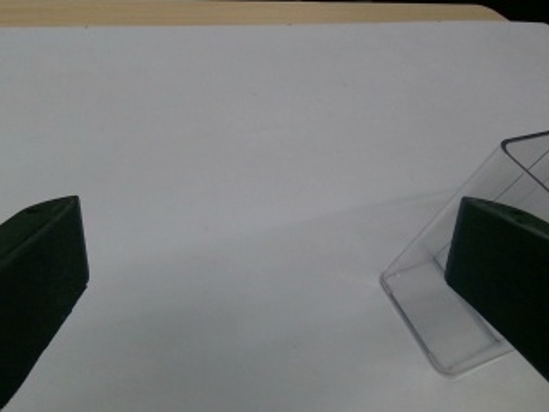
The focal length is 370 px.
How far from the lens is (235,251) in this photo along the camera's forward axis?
0.681 ft

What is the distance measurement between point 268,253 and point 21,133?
0.17 metres

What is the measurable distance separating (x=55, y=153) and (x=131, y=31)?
0.16 m

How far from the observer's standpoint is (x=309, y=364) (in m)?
0.18

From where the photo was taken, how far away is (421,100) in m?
0.35

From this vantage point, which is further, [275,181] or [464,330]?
[275,181]

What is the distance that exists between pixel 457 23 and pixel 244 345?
1.573 ft

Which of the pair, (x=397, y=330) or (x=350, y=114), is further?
(x=350, y=114)

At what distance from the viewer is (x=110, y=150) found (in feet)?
0.76

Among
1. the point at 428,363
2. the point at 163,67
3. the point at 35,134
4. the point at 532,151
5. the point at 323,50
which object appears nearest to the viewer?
the point at 532,151

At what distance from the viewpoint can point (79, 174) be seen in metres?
0.21

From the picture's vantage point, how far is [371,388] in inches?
7.03

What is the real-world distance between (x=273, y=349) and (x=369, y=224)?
0.10m

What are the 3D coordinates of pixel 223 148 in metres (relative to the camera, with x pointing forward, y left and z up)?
(0.256, 0.035, 0.040)

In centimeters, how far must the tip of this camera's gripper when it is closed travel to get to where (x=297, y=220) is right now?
11.8

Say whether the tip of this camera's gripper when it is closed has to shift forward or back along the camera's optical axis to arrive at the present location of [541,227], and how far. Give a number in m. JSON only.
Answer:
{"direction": "back", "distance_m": 0.034}

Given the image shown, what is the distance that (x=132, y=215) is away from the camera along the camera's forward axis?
0.678 feet

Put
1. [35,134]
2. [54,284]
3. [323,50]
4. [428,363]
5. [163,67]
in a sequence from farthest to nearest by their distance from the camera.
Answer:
[323,50]
[163,67]
[35,134]
[428,363]
[54,284]

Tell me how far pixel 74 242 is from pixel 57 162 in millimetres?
164

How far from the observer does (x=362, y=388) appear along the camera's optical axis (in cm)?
17.8

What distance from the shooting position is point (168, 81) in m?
0.29

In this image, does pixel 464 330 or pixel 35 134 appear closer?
pixel 464 330

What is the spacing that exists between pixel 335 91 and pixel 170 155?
0.16 meters

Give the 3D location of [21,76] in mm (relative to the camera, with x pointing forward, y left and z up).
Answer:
(257, 186, 95)

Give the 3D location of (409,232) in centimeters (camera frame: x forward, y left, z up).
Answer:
(24.6, -8.5, -1.7)

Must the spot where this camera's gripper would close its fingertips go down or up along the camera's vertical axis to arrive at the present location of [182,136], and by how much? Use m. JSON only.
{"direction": "up", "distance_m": 0.056}

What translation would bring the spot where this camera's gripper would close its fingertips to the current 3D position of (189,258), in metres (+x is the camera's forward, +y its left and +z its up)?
(0.085, 0.046, -0.021)
